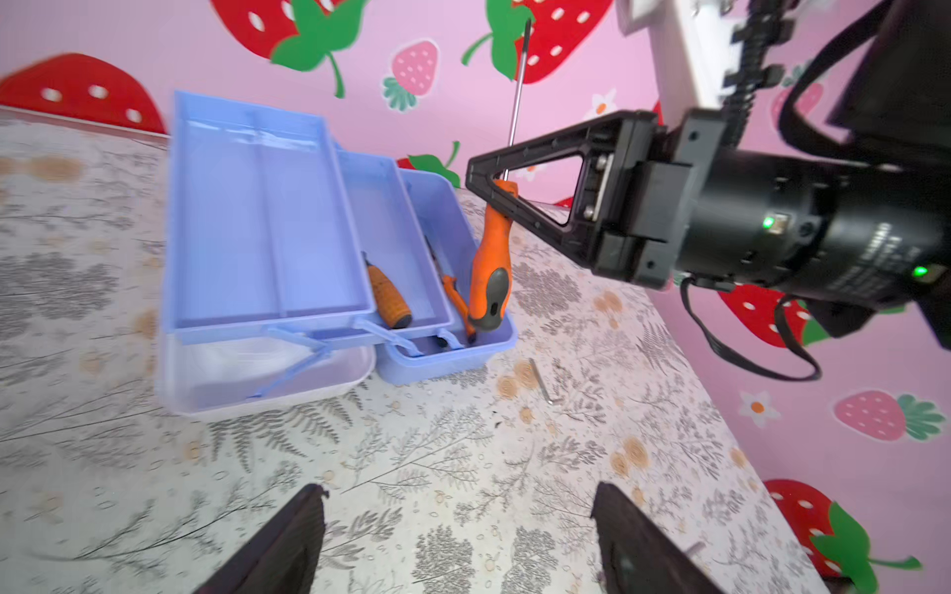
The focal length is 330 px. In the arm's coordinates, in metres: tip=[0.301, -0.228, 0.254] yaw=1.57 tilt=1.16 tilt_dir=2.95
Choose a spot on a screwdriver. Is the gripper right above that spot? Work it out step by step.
Screwdriver: at (490, 289)
Going straight down, the gripper lands at: (342, 558)
Error right in the image ≈ 0.034 m
Error up in the image ≈ 0.112 m
Image right, in the arm's axes = (cos(yaw), sin(yaw)) = (cos(1.57), sin(1.57)) = (0.001, 1.000)
Image up, in the arm's axes = (-sin(yaw), cos(yaw)) = (-1.000, 0.001)
Move = error right × image right + error up × image up = 0.034 × (0.001, 1.000) + 0.112 × (-1.000, 0.001) = (-0.112, 0.034) m
Goal = tip + move = (0.301, -0.228) + (-0.112, 0.034) = (0.189, -0.194) m
Length of the move = √((-0.112)² + 0.034²) = 0.117 m
Lined up (within 0.02 m)? 0.117 ≥ 0.02, so no
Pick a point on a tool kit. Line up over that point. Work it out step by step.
Tool kit: at (302, 225)
Going straight down, the gripper lands at: (342, 558)
Error right in the image ≈ -0.093 m
Error up in the image ≈ 0.217 m
Image right, in the arm's axes = (cos(yaw), sin(yaw)) = (cos(1.57), sin(1.57)) = (0.001, 1.000)
Image up, in the arm's axes = (-sin(yaw), cos(yaw)) = (-1.000, 0.001)
Move = error right × image right + error up × image up = -0.093 × (0.001, 1.000) + 0.217 × (-1.000, 0.001) = (-0.217, -0.093) m
Goal = tip + move = (0.301, -0.228) + (-0.217, -0.093) = (0.084, -0.321) m
Length of the move = √((-0.217)² + (-0.093)²) = 0.236 m
Lined up before moving (within 0.02 m)? 0.236 ≥ 0.02, so no
